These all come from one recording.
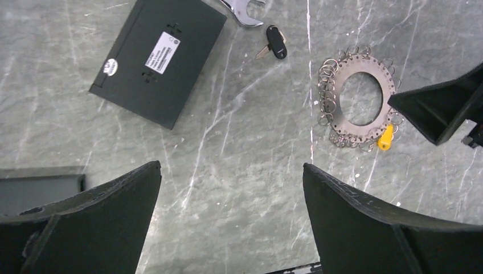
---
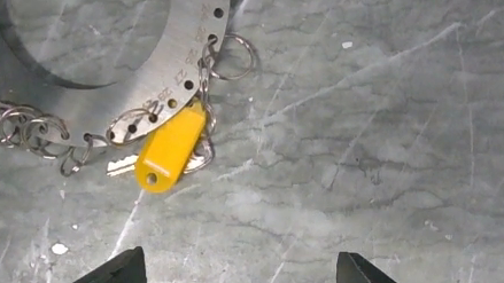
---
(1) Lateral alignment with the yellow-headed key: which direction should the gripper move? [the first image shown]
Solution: right
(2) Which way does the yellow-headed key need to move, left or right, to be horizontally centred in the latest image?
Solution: right
